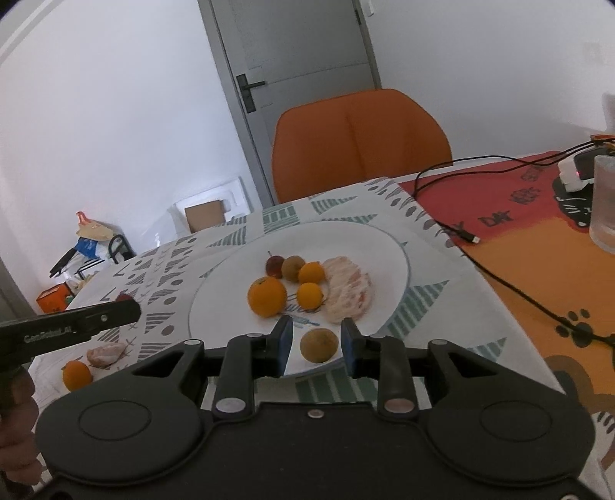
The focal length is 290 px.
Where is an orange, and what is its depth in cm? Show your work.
Position in the image: (268, 292)
Edge pixels: (249, 306), (284, 287)
Span in pixels = sqrt((284 - 249)^2 + (306 - 287)^2) = 40 px
Physical span: about 3.8 cm
Depth = focal length * physical span / span in pixels = 290 * 3.8 / 40 = 27.6 cm
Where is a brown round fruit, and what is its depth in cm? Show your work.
Position in the image: (293, 264)
Edge pixels: (287, 279), (296, 255)
Span in pixels = sqrt((296 - 287)^2 + (279 - 255)^2) = 26 px
Physical span: about 2.7 cm
Depth = focal length * physical span / span in pixels = 290 * 2.7 / 26 = 30.1 cm
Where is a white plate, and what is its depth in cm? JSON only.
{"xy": [221, 313], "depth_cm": 27.0}
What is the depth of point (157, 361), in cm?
7.5
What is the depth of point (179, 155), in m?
1.534
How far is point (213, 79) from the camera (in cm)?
134.7
